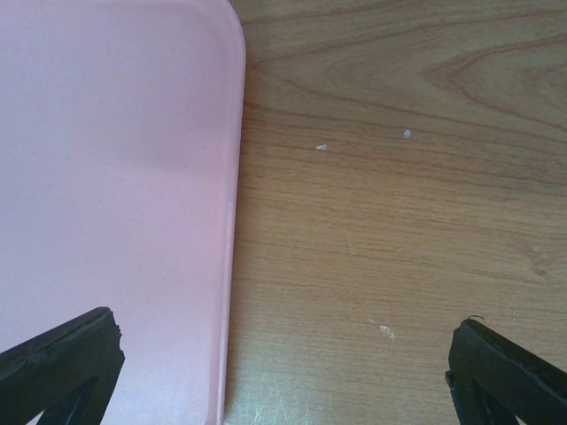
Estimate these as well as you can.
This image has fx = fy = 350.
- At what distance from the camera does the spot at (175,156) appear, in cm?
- About 15.1 centimeters
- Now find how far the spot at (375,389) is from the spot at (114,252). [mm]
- About 133 millimeters
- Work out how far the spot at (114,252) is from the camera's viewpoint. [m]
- About 0.157 meters
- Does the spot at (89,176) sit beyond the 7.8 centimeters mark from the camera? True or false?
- True
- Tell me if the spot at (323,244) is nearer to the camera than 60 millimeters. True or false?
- False
